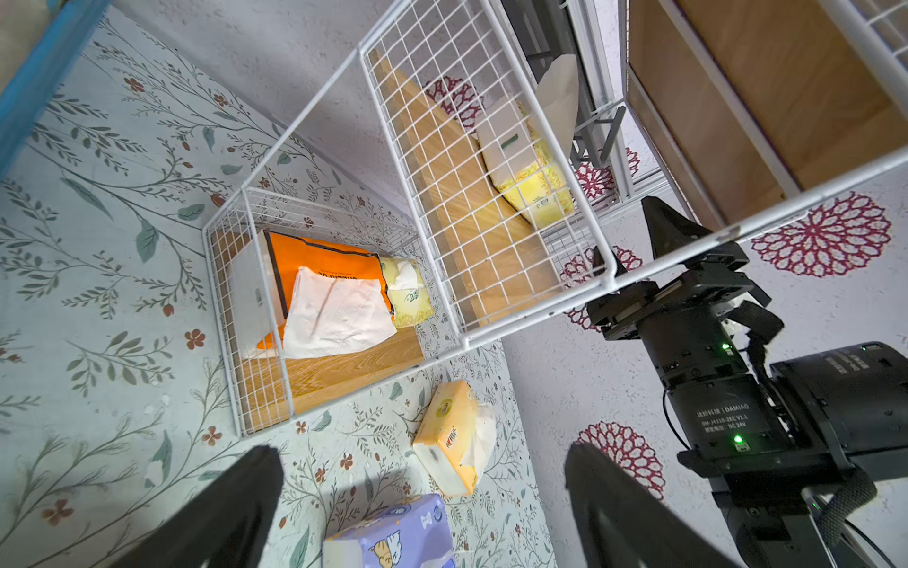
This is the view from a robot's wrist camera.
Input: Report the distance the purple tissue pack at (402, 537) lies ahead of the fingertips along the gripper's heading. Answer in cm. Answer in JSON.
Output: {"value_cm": 10.6}
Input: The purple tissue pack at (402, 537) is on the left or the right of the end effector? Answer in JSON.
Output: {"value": "left"}
